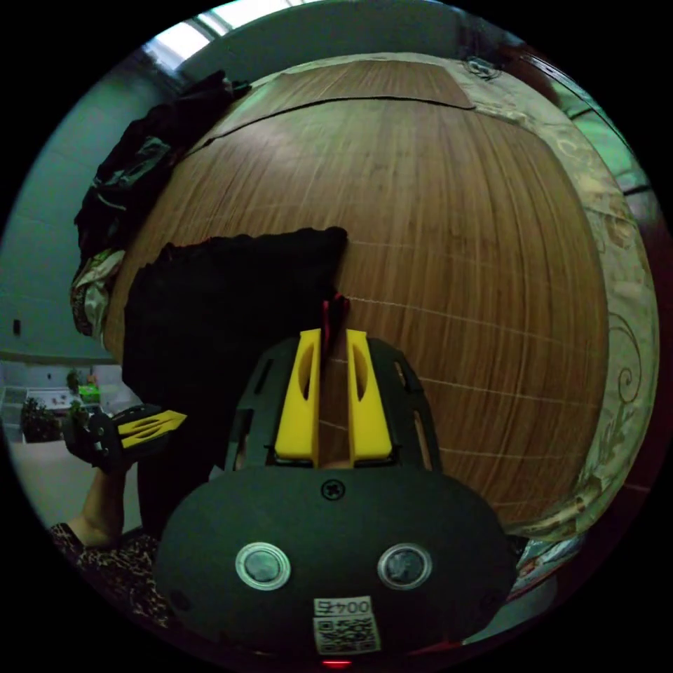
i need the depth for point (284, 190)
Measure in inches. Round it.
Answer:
~9 in
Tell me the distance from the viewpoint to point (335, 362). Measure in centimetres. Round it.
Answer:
~19 cm
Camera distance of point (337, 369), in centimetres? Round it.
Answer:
~19 cm
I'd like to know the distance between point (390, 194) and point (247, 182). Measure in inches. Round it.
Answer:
~10 in
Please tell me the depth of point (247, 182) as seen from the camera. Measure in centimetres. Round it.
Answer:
~25 cm
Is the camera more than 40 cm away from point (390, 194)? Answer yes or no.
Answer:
no
